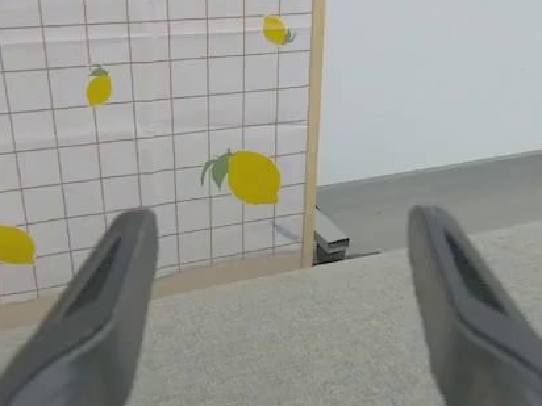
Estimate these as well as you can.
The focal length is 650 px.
the depth at the surface at <333, 113> in inches? ~42.1 inches
Which sits in front relative to the camera, the surface at <370, 302> or the surface at <466, 108>? the surface at <370, 302>
hey which is further back, the surface at <192, 325> or the surface at <272, 154> the surface at <272, 154>
depth of the surface at <292, 188> relative to the surface at <295, 305>, how much more
Measure in inches. ~20.2 inches
Could you work out the distance between the surface at <370, 302> and the surface at <333, 113> in inches? ~28.7 inches
The surface at <295, 305> and the surface at <272, 154>: distance in inches? ~19.5 inches
